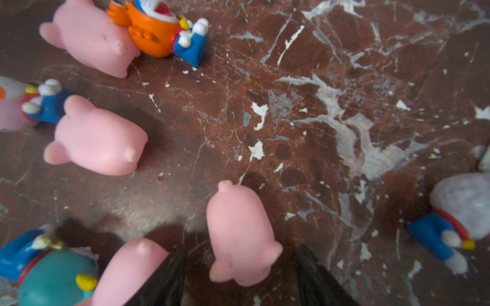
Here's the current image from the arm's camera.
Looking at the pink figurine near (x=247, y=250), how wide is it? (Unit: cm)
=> 3.1 centimeters
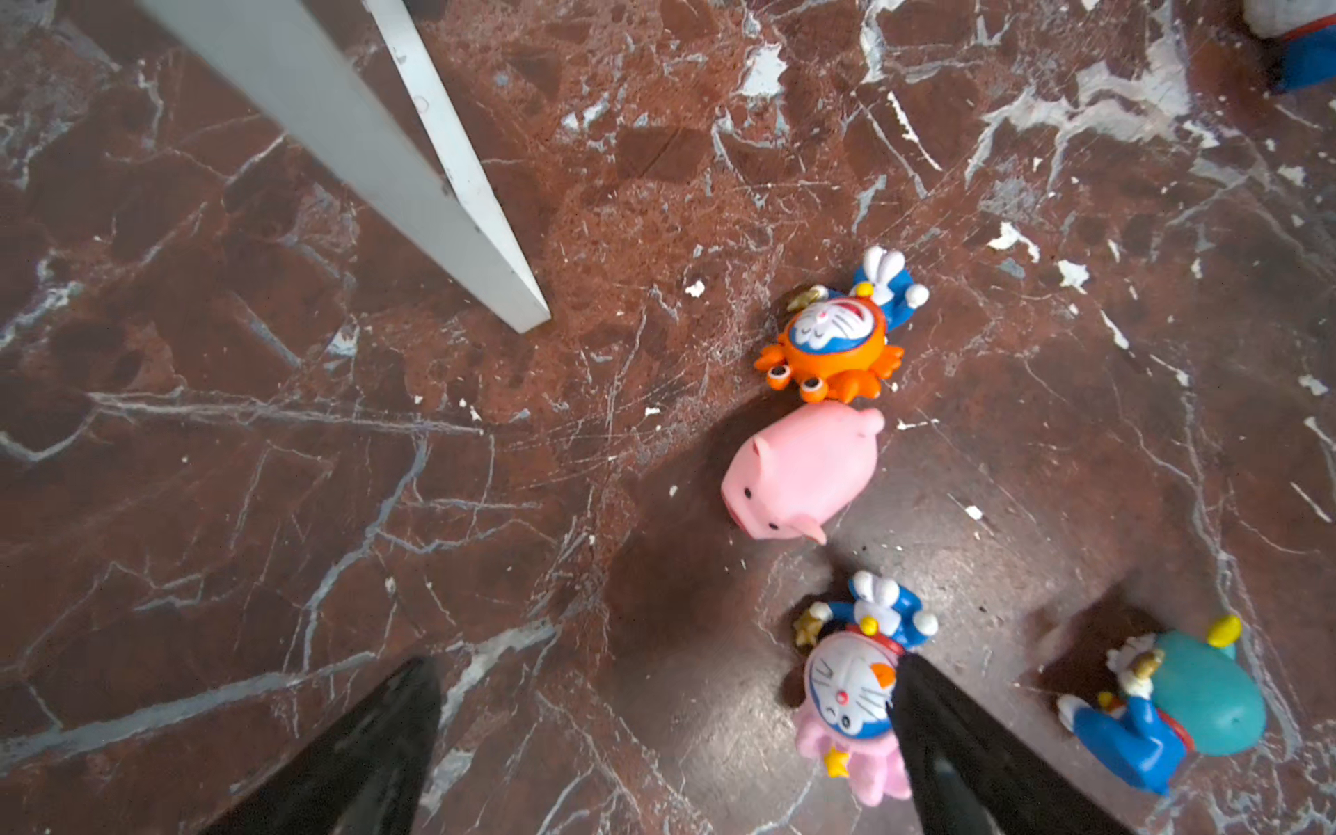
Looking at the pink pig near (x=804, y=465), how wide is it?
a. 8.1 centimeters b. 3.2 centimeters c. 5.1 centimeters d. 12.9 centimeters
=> b
